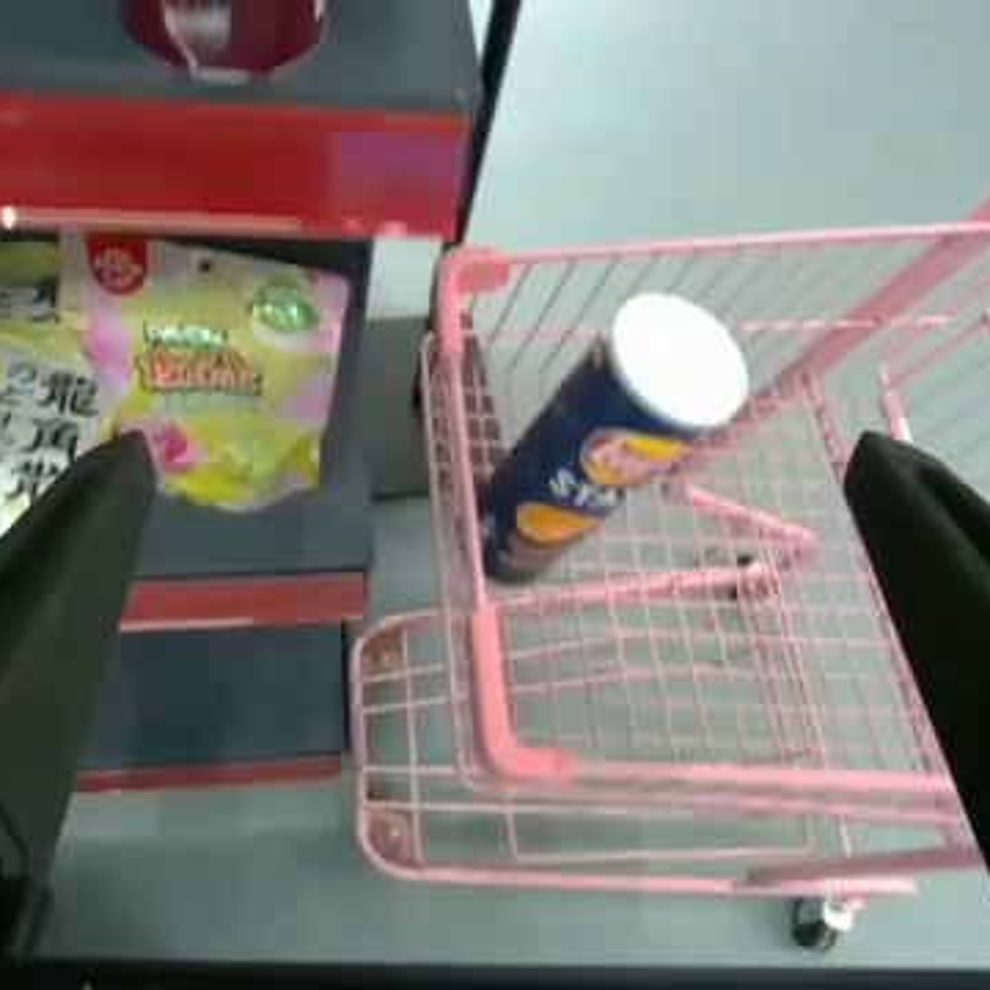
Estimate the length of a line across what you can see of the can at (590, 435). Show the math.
Physical span ≈ 5.9 cm
Edges: (554, 398), (639, 484)
Span in pixels = √((639 − 554)² + (484 − 398)²) = 121 px
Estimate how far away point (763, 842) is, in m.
1.102
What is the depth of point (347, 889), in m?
1.046
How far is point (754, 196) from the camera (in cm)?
170.4
